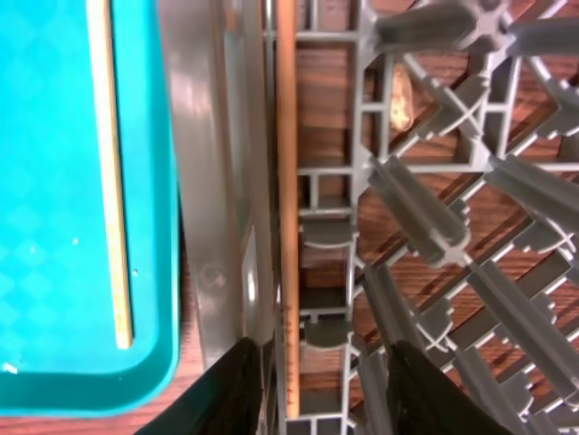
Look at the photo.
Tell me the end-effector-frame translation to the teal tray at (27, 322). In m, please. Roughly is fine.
0.15 to the left, 0.06 down and 0.09 forward

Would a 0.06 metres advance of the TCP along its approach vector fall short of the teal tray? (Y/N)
Y.

